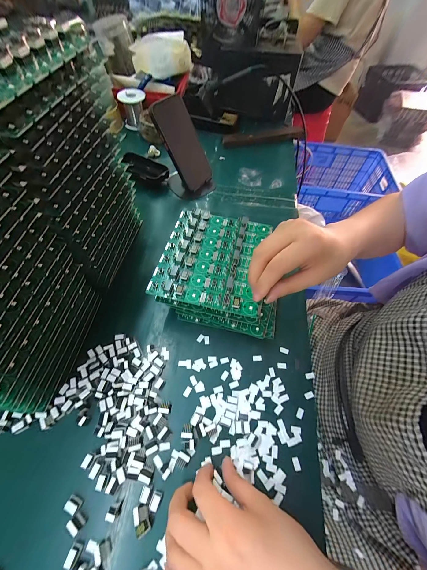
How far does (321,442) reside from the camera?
1.144ft

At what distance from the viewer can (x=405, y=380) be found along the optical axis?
0.23 metres

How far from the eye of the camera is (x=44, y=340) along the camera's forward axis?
0.780ft

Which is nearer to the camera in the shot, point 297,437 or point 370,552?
point 297,437

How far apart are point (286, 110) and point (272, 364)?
673 mm

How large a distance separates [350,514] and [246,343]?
27.2 cm

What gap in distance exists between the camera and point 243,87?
0.55 metres

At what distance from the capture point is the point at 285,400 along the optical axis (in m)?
0.28

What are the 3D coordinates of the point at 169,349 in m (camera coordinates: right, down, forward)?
(-0.059, 0.086, 0.308)

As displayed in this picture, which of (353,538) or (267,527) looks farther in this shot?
(353,538)

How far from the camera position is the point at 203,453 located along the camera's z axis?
0.827 ft

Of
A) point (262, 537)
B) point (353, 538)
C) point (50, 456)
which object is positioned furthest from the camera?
point (353, 538)

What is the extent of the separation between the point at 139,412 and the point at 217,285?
17.1 centimetres

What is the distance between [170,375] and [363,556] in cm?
34.2

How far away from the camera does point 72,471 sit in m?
0.26

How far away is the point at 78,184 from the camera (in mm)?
241

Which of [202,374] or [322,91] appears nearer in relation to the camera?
[202,374]

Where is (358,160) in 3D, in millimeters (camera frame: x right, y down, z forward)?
(844, -721, 1330)

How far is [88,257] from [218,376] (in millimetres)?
223

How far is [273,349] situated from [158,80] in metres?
0.65

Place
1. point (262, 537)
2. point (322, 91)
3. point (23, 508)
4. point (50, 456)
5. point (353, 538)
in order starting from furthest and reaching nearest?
point (322, 91) > point (353, 538) > point (50, 456) > point (23, 508) > point (262, 537)

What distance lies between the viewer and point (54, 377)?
10.37 inches

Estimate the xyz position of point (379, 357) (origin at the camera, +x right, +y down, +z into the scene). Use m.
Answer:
(0.188, 0.082, 0.260)
